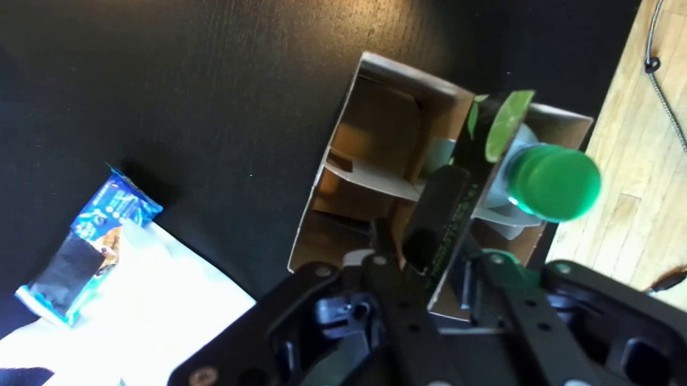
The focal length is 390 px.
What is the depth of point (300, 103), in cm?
29.0
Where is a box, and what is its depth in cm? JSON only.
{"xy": [399, 129], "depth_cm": 29.4}
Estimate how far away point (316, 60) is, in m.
0.285
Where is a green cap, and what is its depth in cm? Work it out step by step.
Position in the image: (554, 177)
Opposite edges: (544, 219), (562, 147)
Span in the image = √((562 - 544)² + (219 - 147)²) = 74 px
Actual span ≈ 2.5 cm
Distance = focal length · actual span / span in the image = 390 · 2.5 / 74 = 13.2 cm
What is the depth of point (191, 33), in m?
0.279
